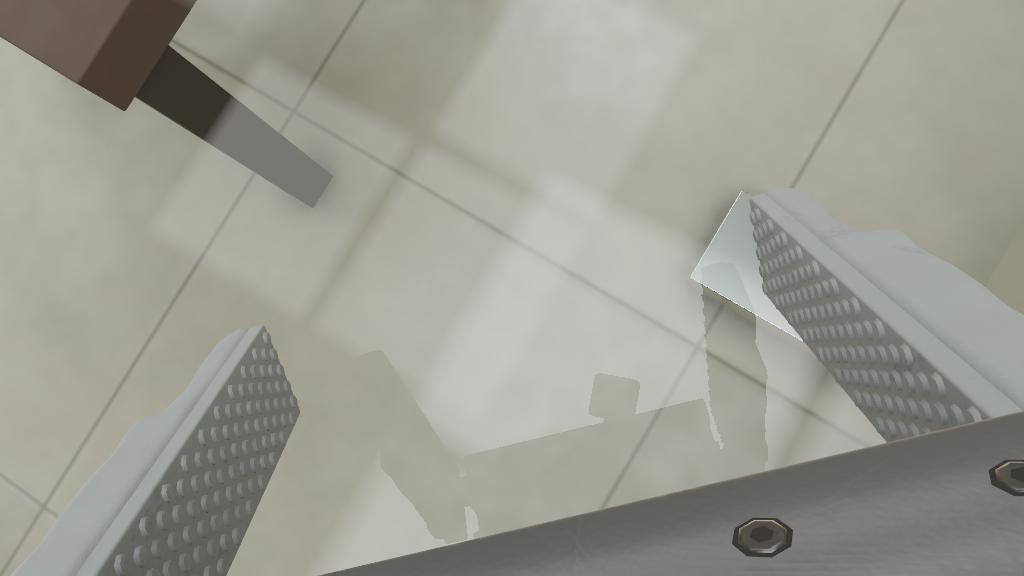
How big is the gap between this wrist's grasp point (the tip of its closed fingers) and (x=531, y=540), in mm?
114

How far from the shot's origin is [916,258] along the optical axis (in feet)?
0.42

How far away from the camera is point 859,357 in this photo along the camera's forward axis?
127 mm

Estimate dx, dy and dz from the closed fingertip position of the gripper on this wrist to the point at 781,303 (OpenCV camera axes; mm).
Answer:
(55, -2, -17)

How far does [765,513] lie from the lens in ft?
0.22

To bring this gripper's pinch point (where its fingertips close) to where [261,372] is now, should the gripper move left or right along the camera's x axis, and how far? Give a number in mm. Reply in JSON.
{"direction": "left", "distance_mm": 55}

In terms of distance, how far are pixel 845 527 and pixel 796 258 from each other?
91 millimetres

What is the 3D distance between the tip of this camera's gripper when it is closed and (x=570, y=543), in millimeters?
116

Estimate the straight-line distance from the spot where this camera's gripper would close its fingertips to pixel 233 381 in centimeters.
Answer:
6.2

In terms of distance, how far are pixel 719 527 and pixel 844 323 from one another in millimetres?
75

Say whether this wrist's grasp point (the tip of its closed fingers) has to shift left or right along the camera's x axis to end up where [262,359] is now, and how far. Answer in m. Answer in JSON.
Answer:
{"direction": "left", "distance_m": 0.055}

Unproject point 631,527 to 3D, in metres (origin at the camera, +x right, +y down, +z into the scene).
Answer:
(0.010, 0.021, 0.071)

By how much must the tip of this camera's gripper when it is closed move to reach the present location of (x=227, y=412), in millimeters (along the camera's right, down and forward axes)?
(-55, 19, -29)

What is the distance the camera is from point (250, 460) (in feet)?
0.53

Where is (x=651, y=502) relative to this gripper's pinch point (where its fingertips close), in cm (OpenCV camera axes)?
(1.2, 1.4, -11.2)

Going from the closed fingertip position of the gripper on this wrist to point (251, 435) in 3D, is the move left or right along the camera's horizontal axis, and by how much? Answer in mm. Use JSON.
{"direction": "left", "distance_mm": 53}
